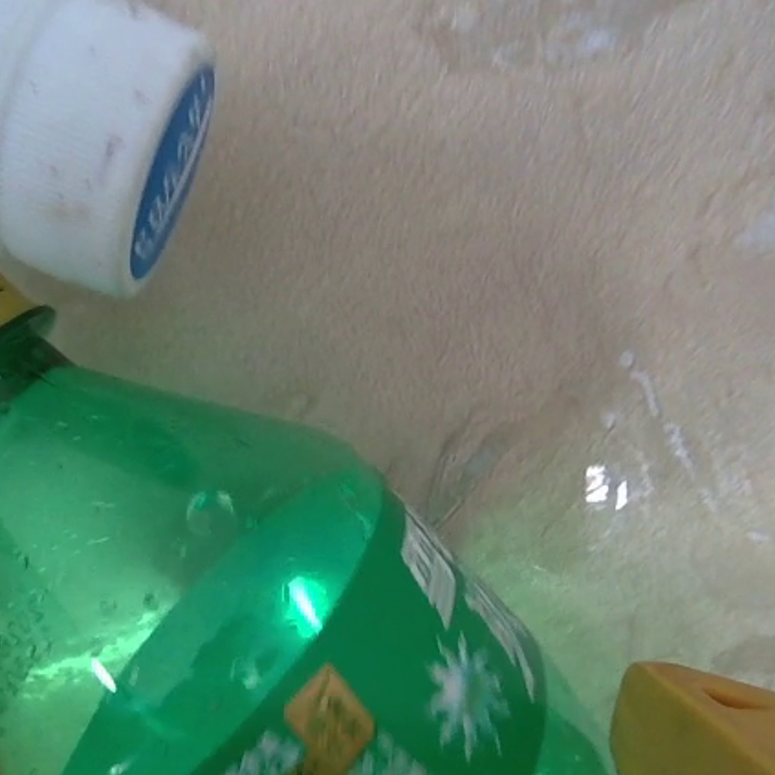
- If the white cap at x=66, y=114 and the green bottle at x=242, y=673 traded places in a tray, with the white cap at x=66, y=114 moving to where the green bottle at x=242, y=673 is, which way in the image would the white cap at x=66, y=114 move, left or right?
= right
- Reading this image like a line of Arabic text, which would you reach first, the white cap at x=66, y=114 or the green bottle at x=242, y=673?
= the green bottle
